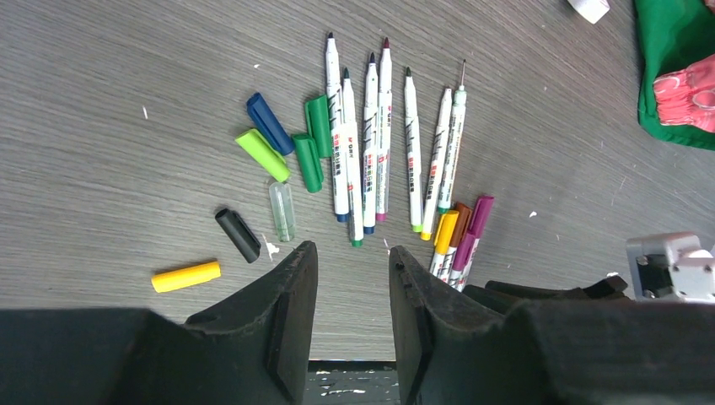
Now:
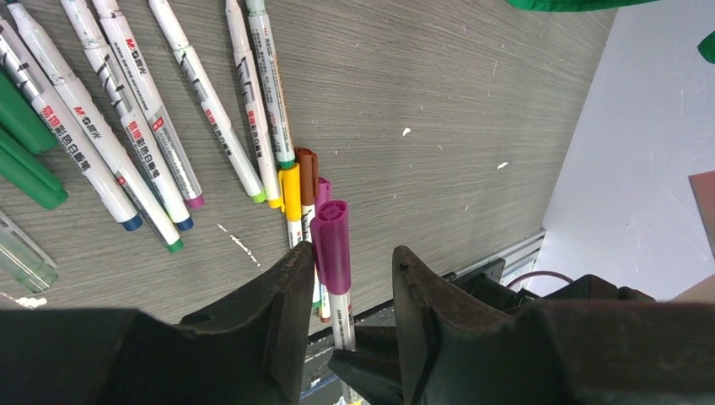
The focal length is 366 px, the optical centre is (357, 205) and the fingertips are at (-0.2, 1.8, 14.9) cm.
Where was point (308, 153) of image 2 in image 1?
[465, 206]
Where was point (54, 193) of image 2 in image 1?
[318, 184]
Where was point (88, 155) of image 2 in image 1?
[342, 166]
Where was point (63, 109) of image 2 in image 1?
[343, 137]
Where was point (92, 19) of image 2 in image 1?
[376, 92]
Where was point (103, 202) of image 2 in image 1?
[334, 198]
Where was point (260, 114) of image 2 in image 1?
[440, 170]
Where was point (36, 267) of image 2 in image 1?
[289, 225]
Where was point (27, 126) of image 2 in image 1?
[326, 141]
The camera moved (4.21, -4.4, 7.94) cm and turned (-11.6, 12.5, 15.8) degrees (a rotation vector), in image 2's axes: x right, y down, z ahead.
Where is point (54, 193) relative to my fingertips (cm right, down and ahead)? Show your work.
Same point in image 1: (318, 184)
Lens distortion: small
With the camera's turn undone = (318, 184) rotated by (11.6, -12.5, -15.8) degrees = (217, 130)
Shift in x = 217 - 54 = 163 px
Pixels from centre = 217 - 357 = -140 px
Depth = (focal length * move right - pixels from centre * move ahead) / shift = (366 * 4.21 - (-140) * 7.94) / 163 = (1540.86 - (-1111.6)) / 163 = 2652.46 / 163 = 16.3 cm
Right of the camera ~ -13.7 cm
Down from the camera ~ -0.5 cm
From the fingertips = (right, down, depth) - fingertips = (-13.7, -0.5, 16.3) - (-0.2, 1.8, 14.9) = (-13.5, -2.3, 1.4) cm
Is that point where the fingertips would close? no
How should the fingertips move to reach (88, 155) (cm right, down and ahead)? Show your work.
Same point in image 1: (342, 166)
Lens distortion: small
With the camera's turn undone = (342, 166) rotated by (11.6, -12.5, -15.8) degrees = (236, 104)
Shift in x = 236 - 88 = 148 px
Pixels from centre = 236 - 357 = -121 px
Depth = (focal length * move right - pixels from centre * move ahead) / shift = (366 * 4.21 - (-121) * 7.94) / 148 = (1540.86 - (-960.74)) / 148 = 2501.6 / 148 = 16.9 cm
Right of the camera ~ -12.6 cm
Down from the camera ~ -2.3 cm
From the fingertips = (right, down, depth) - fingertips = (-12.6, -2.3, 16.9) - (-0.2, 1.8, 14.9) = (-12.4, -4.1, 2.0) cm
Is that point where the fingertips would close? no
